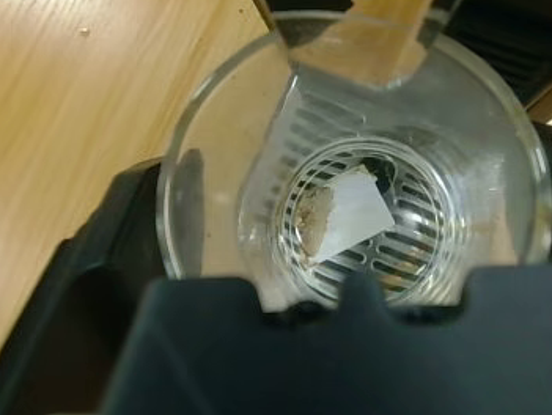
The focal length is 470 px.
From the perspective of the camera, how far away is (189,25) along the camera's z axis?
21.6 centimetres

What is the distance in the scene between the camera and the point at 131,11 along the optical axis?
0.22m

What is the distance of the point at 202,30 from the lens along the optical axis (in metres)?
0.21

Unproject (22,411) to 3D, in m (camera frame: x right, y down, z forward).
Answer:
(-0.035, 0.029, 0.074)

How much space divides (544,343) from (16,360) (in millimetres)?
73

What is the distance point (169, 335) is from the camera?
5.7cm

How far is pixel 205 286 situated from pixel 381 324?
2.3cm

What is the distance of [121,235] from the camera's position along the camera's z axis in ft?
0.32

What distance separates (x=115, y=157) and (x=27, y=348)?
14.7cm

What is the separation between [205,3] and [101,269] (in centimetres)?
16.4

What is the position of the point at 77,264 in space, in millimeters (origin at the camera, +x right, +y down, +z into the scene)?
(-34, 10, 89)

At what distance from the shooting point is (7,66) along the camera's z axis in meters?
0.23

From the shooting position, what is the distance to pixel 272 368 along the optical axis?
0.169ft

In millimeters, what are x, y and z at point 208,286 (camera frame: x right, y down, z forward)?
(-8, 10, 61)

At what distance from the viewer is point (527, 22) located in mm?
77

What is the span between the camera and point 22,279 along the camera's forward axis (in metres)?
0.21
